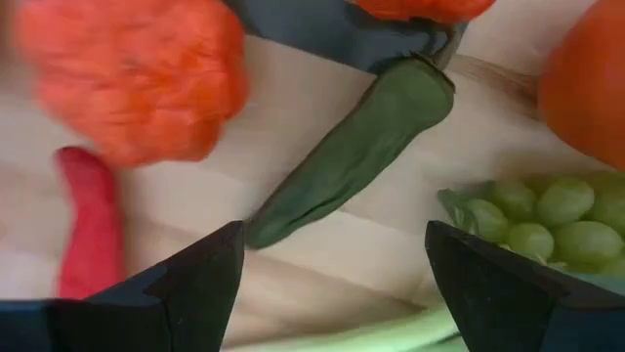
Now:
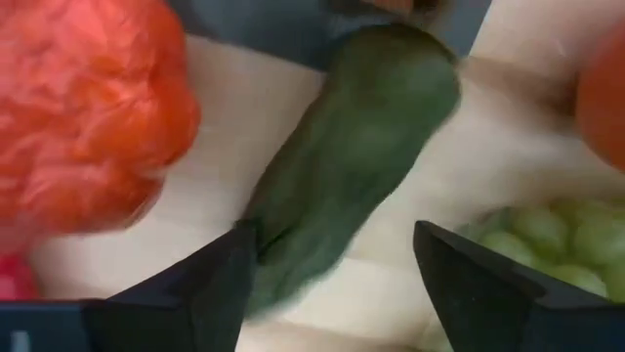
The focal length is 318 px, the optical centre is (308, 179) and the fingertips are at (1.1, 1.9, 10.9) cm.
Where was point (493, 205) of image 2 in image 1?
[478, 179]
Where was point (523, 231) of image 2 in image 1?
[499, 199]
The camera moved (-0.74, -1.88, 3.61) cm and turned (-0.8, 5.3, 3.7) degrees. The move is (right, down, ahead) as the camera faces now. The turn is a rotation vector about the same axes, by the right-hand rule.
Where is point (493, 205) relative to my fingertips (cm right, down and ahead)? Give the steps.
Match in image 1: (478, 179)
Lens distortion: small
With the camera's turn undone = (478, 179) rotated by (0.8, -5.3, -3.7) degrees = (441, 165)
Shift in x = 441 - 493 = -52 px
Pixels from centre = 441 - 308 = 133 px
Depth = (focal length * move right - pixels from centre * move ahead) / shift = (318 * (-0.74) - 133 * 3.61) / (-52) = (-235.32 - 480.13) / (-52) = -715.45 / (-52) = 13.8 cm
Right of the camera = (x - centre x) * depth / focal length = (493 - 308) * 13.8 / 318 = 8.0 cm
Down from the camera = (y - centre y) * depth / focal length = (205 - 179) * 13.8 / 318 = 1.1 cm
From the fingertips = (right, down, depth) - fingertips = (8.0, 1.1, 13.8) - (1.1, 1.9, 10.9) = (6.9, -0.8, 2.9) cm
Is that point where the fingertips would close? no
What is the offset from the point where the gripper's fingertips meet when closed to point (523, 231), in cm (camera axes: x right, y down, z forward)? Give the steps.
Match in image 1: (499, 199)
Lens distortion: small
With the camera's turn undone = (499, 199) rotated by (0.8, -5.3, -3.7) degrees = (462, 183)
Shift in x = 462 - 523 = -61 px
Pixels from centre = 462 - 308 = 154 px
Depth = (focal length * move right - pixels from centre * move ahead) / shift = (318 * (-0.74) - 154 * 3.61) / (-61) = (-235.32 - 555.94) / (-61) = -791.26 / (-61) = 13.0 cm
Right of the camera = (x - centre x) * depth / focal length = (523 - 308) * 13.0 / 318 = 8.8 cm
Down from the camera = (y - centre y) * depth / focal length = (231 - 179) * 13.0 / 318 = 2.1 cm
From the fingertips = (right, down, depth) - fingertips = (8.8, 2.1, 13.0) - (1.1, 1.9, 10.9) = (7.7, 0.2, 2.1) cm
Is that point where the fingertips would close? no
